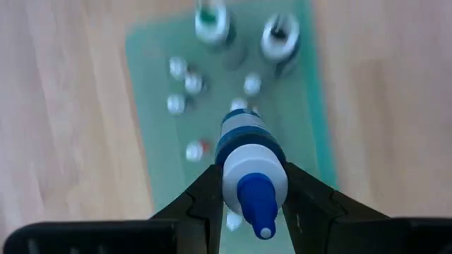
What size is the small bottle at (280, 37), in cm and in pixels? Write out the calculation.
Real size ≈ 7.7 cm
Edges: (280, 14), (280, 77)
Size in the image = 77 − 14 = 63 px
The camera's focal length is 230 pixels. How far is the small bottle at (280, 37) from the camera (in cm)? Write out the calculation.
Depth = focal length × real size / size in the image = 230 × 7.7 / 63 = 28.1 cm
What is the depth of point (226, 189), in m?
0.099
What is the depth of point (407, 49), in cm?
25.7
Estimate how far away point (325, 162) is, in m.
0.278
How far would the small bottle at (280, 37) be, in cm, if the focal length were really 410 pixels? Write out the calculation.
Depth = focal length × real size / size in the image = 410 × 7.7 / 63 = 50.1 cm
